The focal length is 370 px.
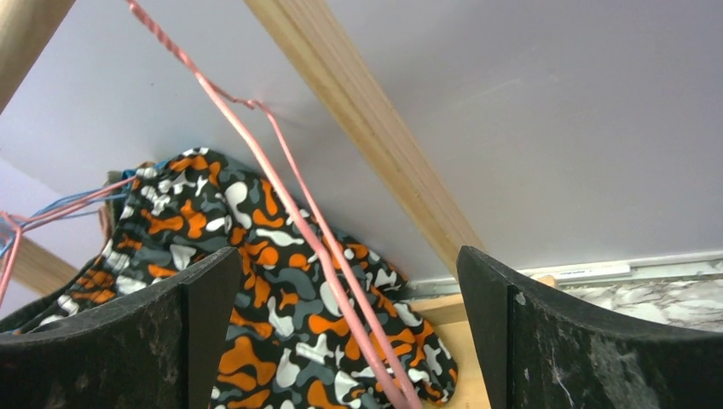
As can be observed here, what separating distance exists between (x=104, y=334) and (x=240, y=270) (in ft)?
0.25

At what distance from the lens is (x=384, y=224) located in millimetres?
560

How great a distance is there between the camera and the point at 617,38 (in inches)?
11.63

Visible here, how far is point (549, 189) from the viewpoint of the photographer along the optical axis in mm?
426

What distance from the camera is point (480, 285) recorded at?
12.0cm

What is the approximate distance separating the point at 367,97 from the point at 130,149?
0.53 m

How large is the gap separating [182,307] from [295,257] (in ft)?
1.37

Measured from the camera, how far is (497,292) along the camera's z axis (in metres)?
0.10

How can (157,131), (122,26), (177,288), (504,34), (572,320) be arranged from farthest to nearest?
(157,131)
(122,26)
(504,34)
(177,288)
(572,320)

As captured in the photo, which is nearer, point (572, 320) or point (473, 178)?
point (572, 320)

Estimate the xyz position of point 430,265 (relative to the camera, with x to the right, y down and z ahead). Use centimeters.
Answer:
(11.1, 9.6, 60.8)

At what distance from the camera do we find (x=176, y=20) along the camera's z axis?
1.267 ft

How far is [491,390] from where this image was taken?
0.11 m

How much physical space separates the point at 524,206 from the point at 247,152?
0.38 m

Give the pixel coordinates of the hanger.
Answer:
[298,221]

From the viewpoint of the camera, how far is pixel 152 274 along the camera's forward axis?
1.307ft

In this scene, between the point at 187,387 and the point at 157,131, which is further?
the point at 157,131

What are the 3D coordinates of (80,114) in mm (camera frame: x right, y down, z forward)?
(-428, -140, 552)
